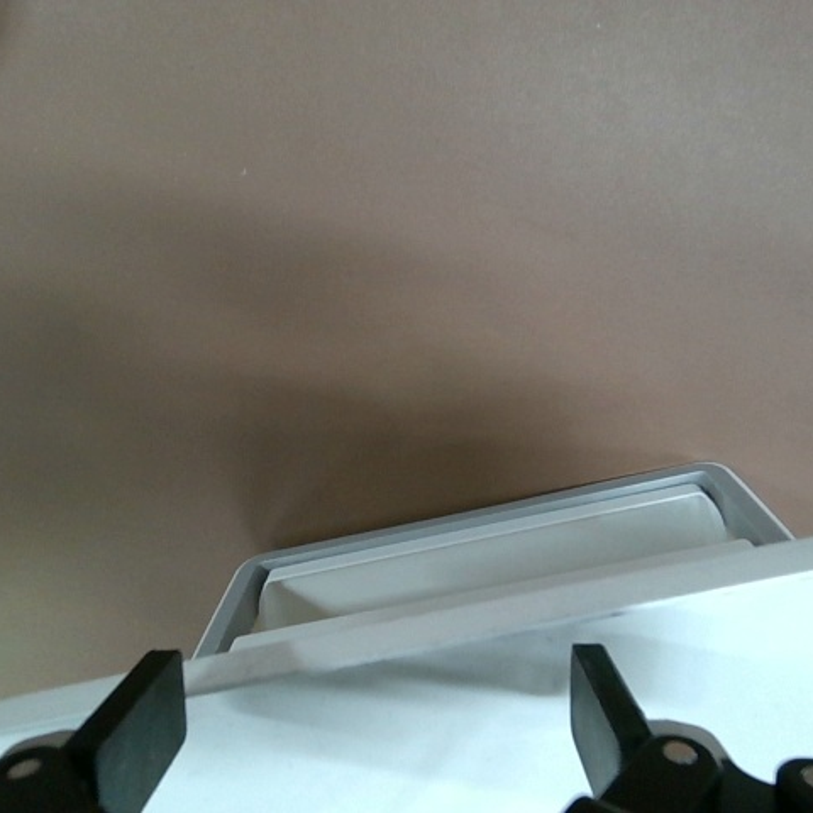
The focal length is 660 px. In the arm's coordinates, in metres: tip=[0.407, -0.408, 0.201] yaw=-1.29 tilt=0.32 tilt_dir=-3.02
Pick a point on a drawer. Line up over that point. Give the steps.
Drawer: at (553, 712)
Spot straight below the gripper: (380, 661)
Error right in the image ≈ 0.045 m
Error up in the image ≈ -0.018 m
Image right, in the arm's axes = (cos(yaw), sin(yaw)) = (cos(-1.29), sin(-1.29)) = (0.277, -0.961)
Image up, in the arm's axes = (-sin(yaw), cos(yaw)) = (0.961, 0.277)
Move = error right × image right + error up × image up = 0.045 × (0.277, -0.961) + (-0.018) × (0.961, 0.277) = (-0.005, -0.048) m
New position = tip + move = (0.407, -0.408) + (-0.005, -0.048) = (0.402, -0.456) m
Length of the move = √((-0.005)² + (-0.048)²) = 0.048 m
Already lined up (within 0.02 m)? 0.048 ≥ 0.02, so no
